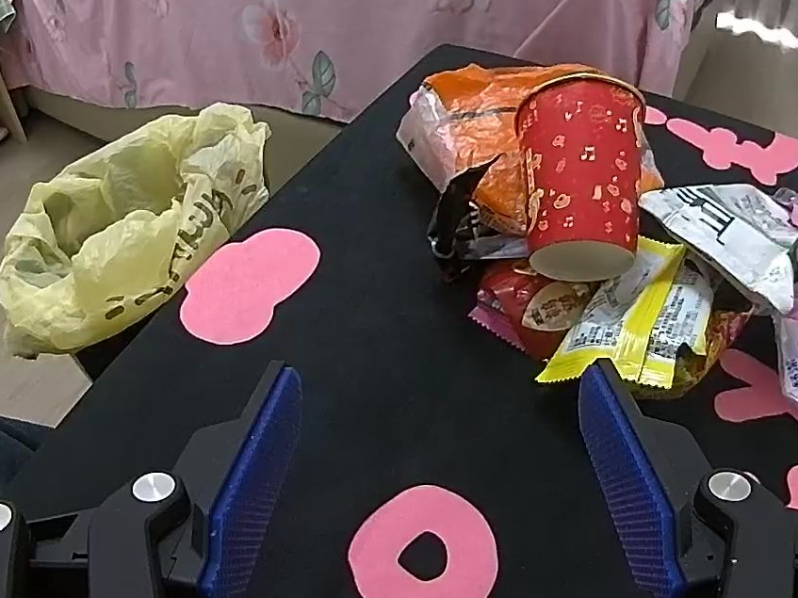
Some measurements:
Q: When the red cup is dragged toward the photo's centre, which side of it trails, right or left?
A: right
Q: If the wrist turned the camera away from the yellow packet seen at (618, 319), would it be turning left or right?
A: left
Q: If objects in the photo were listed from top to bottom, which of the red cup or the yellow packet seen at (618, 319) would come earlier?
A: the red cup
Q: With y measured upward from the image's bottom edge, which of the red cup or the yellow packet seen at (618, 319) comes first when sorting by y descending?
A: the red cup
